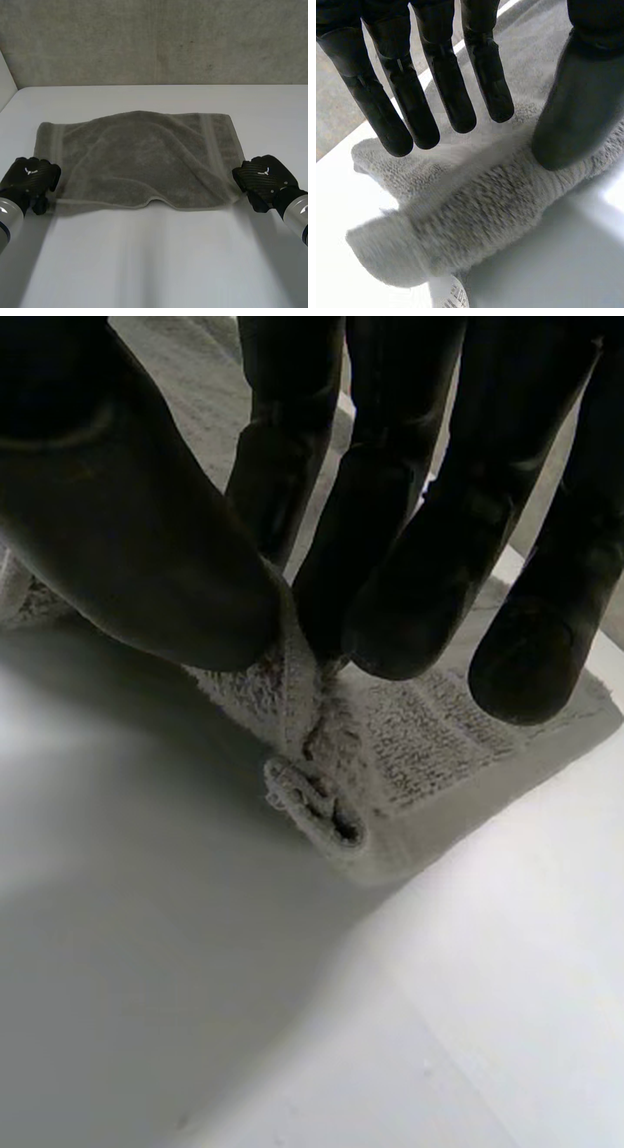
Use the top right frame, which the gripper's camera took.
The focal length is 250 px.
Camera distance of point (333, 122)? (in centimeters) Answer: I'd estimate 63.1 centimeters.
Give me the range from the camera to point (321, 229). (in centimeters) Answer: Its depth is about 41.8 centimeters.
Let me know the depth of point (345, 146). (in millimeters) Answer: Close to 609 millimeters.
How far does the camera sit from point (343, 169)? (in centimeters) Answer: Depth: 52.9 centimeters.
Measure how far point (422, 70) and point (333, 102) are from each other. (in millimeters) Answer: roughly 238 millimeters
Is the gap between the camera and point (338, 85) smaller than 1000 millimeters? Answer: yes
